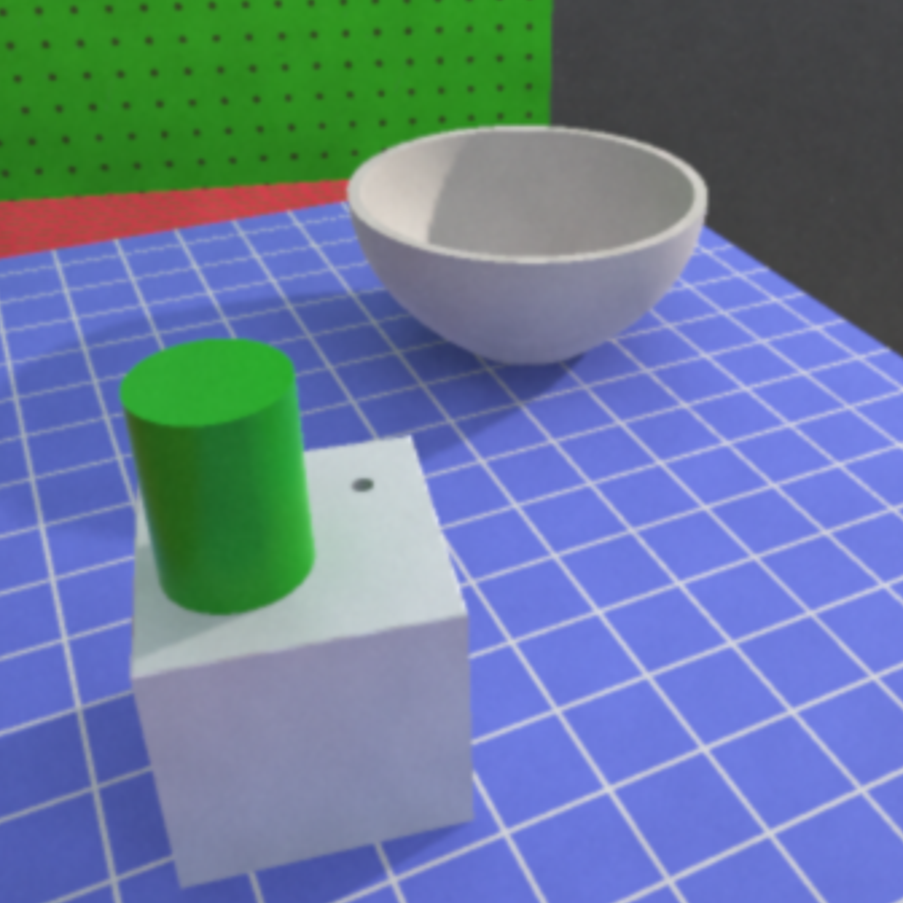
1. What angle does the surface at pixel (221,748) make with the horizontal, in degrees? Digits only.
90
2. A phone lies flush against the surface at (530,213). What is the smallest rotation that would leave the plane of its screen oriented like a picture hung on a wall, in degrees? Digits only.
34
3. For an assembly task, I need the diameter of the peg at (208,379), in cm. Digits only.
3
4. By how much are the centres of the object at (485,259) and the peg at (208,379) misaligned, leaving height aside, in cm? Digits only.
23
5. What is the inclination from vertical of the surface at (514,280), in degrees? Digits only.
7
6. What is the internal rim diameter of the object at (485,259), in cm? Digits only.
13
